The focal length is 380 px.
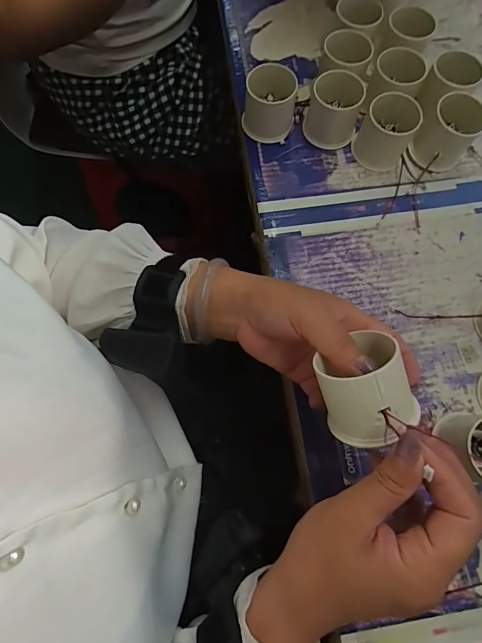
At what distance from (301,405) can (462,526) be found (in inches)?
8.12

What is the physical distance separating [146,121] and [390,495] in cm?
60.5

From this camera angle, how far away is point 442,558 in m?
0.172

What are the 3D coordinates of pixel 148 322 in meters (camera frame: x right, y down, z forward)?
(-0.072, 0.001, 0.295)

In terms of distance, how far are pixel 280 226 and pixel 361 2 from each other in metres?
0.258

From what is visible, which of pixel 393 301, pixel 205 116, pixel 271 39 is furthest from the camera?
pixel 205 116

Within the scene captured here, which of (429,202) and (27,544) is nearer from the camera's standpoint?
(27,544)

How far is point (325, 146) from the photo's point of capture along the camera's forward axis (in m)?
0.408

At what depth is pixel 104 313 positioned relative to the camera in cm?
30.6

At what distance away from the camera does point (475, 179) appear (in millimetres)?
398

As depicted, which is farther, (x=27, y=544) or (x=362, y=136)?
(x=362, y=136)

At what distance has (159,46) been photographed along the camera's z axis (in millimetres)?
568

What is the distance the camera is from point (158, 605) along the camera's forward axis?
0.220 meters

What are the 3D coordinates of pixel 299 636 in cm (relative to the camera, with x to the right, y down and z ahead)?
(3.1, 16.4, 19.7)

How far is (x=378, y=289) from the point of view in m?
0.361

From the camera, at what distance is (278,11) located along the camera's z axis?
46.6cm

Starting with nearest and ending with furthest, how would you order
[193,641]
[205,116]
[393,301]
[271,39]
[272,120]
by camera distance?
[193,641]
[393,301]
[272,120]
[271,39]
[205,116]

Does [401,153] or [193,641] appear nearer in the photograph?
[193,641]

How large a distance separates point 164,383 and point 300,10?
0.472 meters

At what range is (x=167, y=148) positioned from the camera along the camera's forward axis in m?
0.638

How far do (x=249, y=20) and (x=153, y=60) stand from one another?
18.5 centimetres

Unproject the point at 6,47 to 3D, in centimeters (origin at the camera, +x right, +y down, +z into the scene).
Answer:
(-28.0, -32.8, 45.2)

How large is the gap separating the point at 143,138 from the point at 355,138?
35.8 cm
